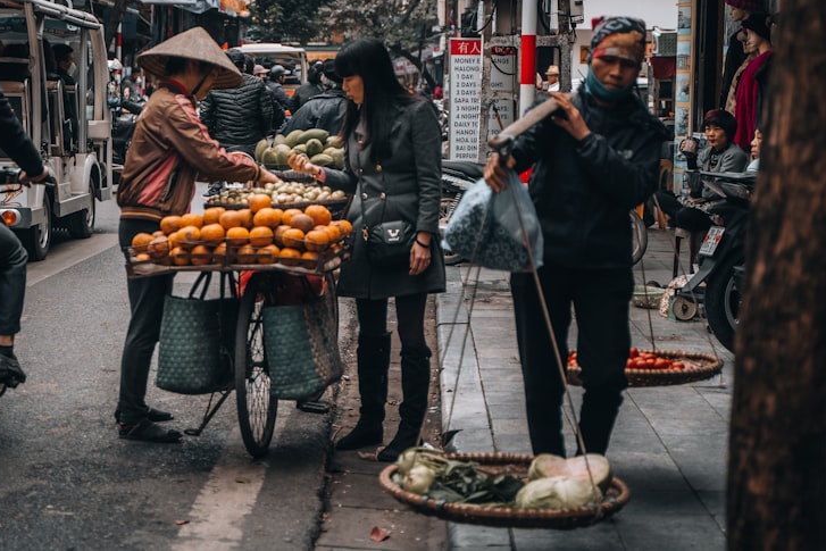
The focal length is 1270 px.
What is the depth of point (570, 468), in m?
4.070
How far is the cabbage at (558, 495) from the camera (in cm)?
383.2
